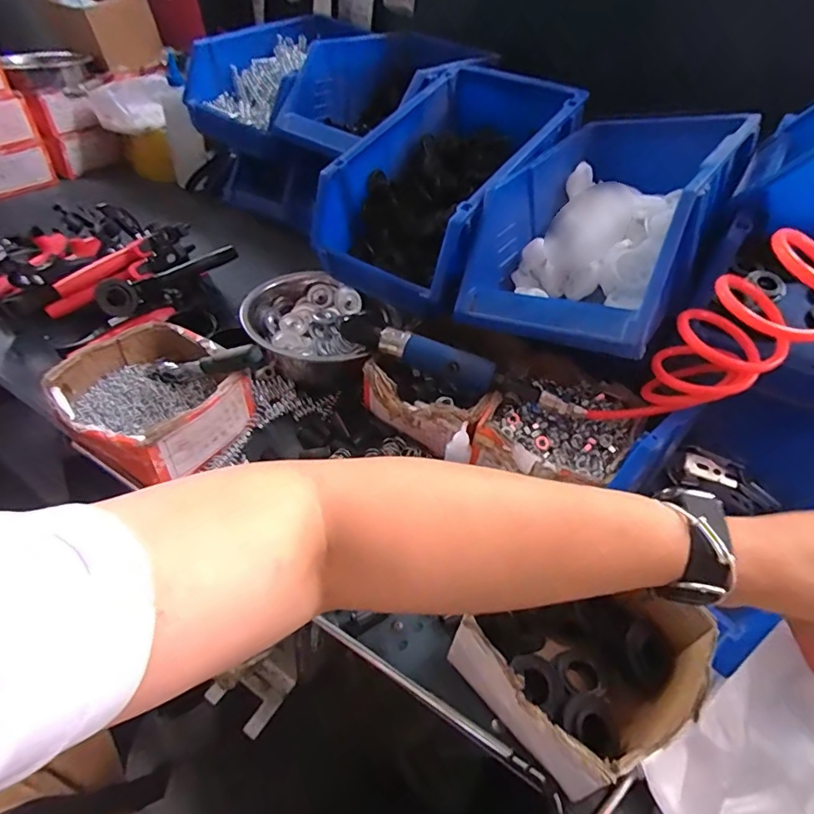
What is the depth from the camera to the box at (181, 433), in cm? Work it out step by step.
Opposite edges: (86, 451), (213, 342)
Physical span across the view ≈ 17.2 cm
Span in the image = √((213 - 86)² + (451 - 342)²) = 167 px
Focal length ≈ 500 px
Depth = focal length × physical span / span in the image = 500 × 17.2 / 167 = 51.5 cm
